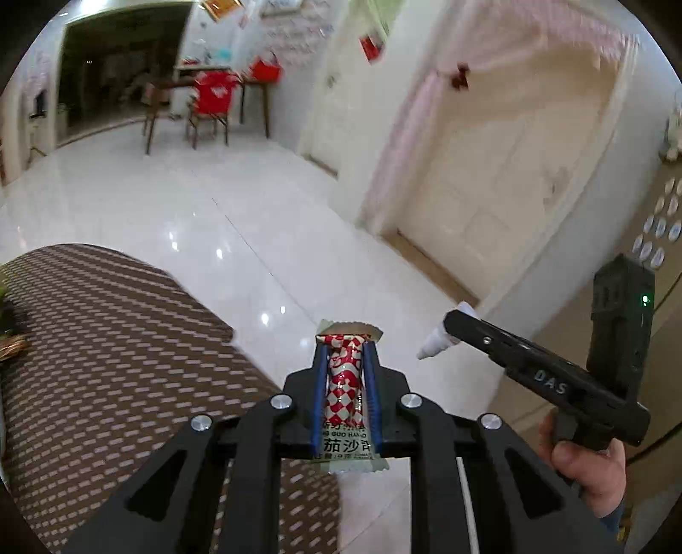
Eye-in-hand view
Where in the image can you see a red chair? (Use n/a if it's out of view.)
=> 213,97
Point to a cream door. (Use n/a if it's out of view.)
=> 503,170
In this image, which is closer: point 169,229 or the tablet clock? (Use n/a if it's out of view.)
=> n/a
